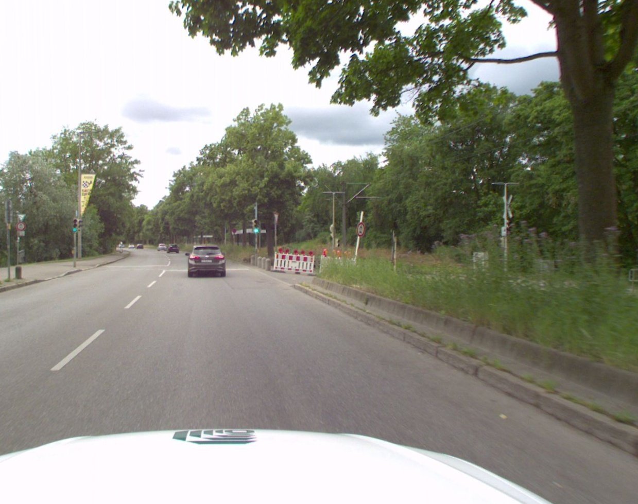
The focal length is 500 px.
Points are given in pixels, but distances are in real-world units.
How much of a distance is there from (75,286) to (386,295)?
11807 mm

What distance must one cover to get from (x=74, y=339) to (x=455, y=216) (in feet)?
142

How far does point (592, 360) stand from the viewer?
5.34 meters

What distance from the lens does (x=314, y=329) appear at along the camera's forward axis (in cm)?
906

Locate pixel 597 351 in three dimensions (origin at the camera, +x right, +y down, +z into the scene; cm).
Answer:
(256, 94, 555)

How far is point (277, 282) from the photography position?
19.5 metres

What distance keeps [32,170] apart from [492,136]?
38.3 m

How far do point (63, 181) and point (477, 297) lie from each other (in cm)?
5684

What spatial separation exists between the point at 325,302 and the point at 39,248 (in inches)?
1524

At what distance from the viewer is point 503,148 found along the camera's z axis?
142 ft

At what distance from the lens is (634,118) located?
98.7 feet

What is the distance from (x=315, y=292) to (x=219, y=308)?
344cm

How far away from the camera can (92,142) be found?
55.6 metres

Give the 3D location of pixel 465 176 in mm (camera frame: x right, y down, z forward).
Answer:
(10249, -5604, 40399)

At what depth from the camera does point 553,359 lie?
572 cm

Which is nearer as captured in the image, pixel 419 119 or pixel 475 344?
pixel 475 344

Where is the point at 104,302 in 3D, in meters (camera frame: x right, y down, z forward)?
(-5.63, 1.33, 12.23)

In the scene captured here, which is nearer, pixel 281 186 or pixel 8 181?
pixel 281 186

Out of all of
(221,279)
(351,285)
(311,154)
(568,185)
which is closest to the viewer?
(351,285)

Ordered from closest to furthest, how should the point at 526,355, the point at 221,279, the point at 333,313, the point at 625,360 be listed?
the point at 625,360 → the point at 526,355 → the point at 333,313 → the point at 221,279

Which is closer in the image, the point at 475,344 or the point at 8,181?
the point at 475,344

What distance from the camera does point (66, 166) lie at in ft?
198

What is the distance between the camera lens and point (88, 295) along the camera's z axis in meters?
13.9
